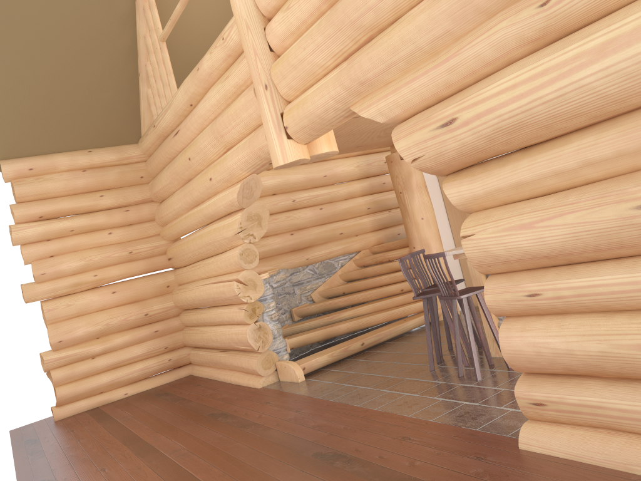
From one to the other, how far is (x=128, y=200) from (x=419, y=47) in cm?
740

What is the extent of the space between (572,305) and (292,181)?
6777 millimetres

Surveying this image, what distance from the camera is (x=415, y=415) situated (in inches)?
195

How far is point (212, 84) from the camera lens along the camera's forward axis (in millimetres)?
7346

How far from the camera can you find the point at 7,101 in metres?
8.78

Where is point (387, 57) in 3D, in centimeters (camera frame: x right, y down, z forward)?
(51, -139, 420)

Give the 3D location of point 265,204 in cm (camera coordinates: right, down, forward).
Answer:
(-93, -61, 940)

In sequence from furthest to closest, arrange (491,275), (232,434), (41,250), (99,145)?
(99,145), (41,250), (232,434), (491,275)

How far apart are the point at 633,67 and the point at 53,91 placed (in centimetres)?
883

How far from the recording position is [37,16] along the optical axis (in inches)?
331

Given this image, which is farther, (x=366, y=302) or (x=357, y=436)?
(x=366, y=302)

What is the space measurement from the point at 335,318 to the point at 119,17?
19.8 ft

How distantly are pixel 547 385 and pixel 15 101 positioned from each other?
8.80 metres

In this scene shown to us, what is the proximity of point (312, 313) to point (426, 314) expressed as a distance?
3394 mm

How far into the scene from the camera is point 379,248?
10238mm

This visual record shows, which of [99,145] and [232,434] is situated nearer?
[232,434]

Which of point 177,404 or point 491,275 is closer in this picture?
point 491,275

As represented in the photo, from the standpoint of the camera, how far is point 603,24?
112 inches

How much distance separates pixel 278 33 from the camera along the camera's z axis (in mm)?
5546

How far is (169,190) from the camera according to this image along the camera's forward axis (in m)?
9.50

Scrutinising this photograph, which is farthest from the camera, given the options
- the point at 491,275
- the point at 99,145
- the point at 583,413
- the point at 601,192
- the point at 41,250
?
the point at 99,145

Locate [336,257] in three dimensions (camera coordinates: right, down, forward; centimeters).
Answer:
(29, 30, 1009)

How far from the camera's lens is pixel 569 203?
320cm
